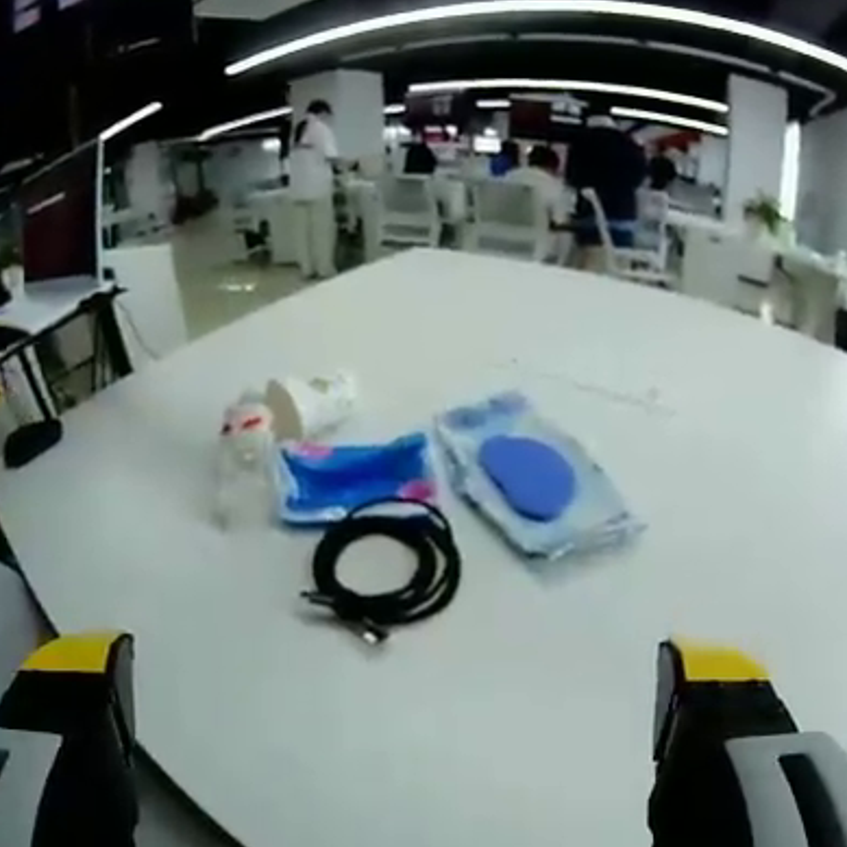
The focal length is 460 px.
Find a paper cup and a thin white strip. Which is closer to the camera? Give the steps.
Paper cup: pixel (308, 410), depth ≈ 44.0 cm
Thin white strip: pixel (290, 51), depth ≈ 366.0 cm
Compare the depths: 44.0 < 366.0
Closer to the camera: paper cup
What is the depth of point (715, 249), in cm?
221.0
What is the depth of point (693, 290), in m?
2.42
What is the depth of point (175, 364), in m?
0.67
